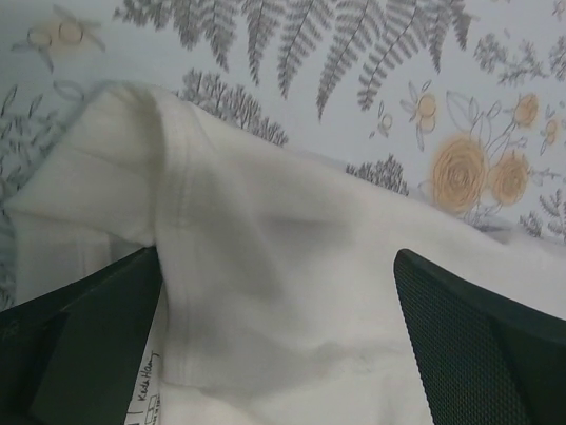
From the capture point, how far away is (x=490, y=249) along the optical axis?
8.76 inches

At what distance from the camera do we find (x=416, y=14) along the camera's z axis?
7.10 inches

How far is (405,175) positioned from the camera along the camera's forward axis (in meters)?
0.197

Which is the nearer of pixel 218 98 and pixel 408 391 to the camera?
pixel 218 98

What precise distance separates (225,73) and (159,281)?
0.258 ft

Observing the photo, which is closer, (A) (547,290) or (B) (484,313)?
(B) (484,313)

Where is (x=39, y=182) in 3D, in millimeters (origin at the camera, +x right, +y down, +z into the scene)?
(-77, -9, 128)

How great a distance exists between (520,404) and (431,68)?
157 mm

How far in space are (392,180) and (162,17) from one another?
11.9 centimetres

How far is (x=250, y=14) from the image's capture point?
14.9 centimetres

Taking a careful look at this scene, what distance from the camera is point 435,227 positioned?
0.201 metres

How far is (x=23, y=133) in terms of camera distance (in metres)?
0.126

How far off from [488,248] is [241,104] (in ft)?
0.505

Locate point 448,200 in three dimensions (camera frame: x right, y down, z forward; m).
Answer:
(0.085, -0.006, 0.213)

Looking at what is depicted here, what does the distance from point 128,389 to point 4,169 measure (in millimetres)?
77

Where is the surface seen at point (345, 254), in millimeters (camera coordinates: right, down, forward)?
(27, 18, 182)

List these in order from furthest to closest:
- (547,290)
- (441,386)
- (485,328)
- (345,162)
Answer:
(547,290)
(345,162)
(441,386)
(485,328)

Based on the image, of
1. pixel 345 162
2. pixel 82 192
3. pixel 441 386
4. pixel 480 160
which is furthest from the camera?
pixel 480 160

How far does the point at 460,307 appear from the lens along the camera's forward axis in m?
0.095

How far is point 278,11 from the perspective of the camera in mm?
153

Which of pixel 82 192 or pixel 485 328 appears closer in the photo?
pixel 485 328

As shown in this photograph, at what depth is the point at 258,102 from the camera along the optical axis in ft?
0.516

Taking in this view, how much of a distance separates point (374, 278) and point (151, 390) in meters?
0.106
